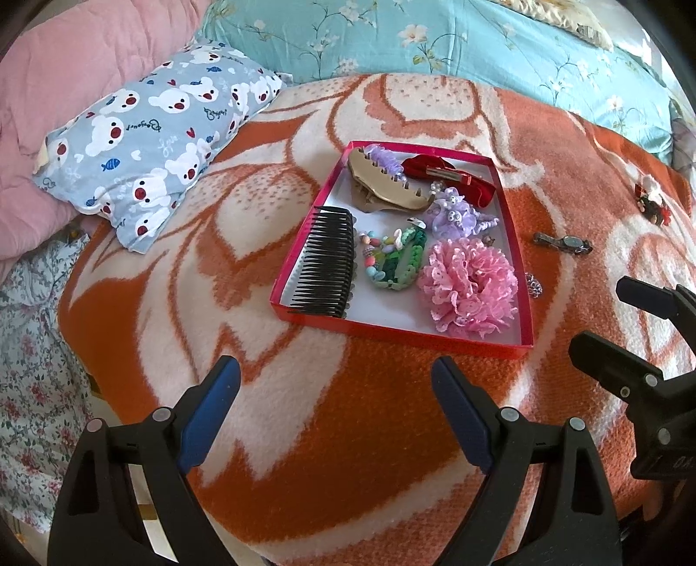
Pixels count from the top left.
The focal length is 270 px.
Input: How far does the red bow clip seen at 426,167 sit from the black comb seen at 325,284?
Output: Close to 206 millimetres.
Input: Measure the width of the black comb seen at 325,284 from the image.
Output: My estimate is 50 millimetres.
